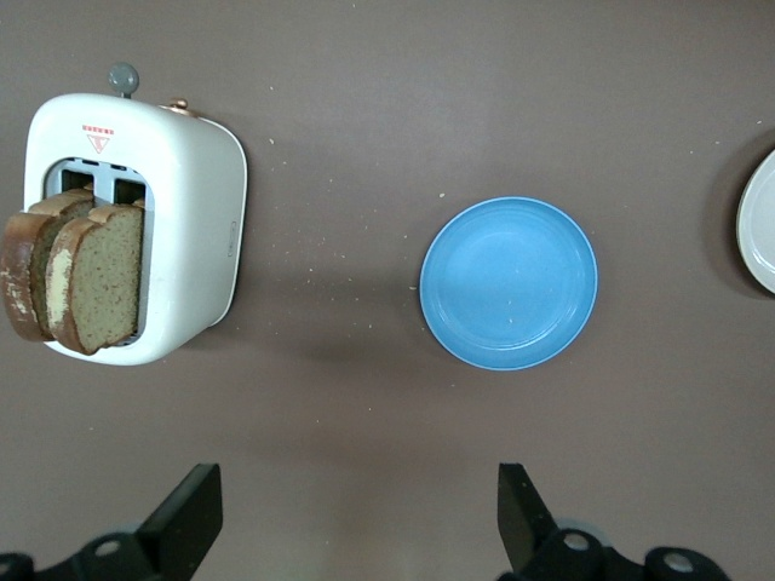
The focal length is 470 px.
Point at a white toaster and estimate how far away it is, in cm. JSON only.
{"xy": [167, 156], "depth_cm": 36.4}
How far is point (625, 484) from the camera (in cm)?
60.5
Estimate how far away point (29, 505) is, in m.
0.621
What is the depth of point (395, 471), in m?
0.604
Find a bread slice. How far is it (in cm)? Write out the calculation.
Pixel: (30, 230)
Opposite edges: (14, 328), (55, 195)
Apparent size = √((55 − 14)² + (328 − 195)²) = 139 px
True size ≈ 10.1 cm
Depth = focal length × true size / apparent size = 470 × 10.1 / 139 = 34.2 cm
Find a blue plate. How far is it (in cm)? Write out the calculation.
Pixel: (510, 271)
Opposite edges: (420, 283), (596, 283)
Apparent size = 596 − 420 = 176 px
True size ≈ 19.7 cm
Depth = focal length × true size / apparent size = 470 × 19.7 / 176 = 52.6 cm
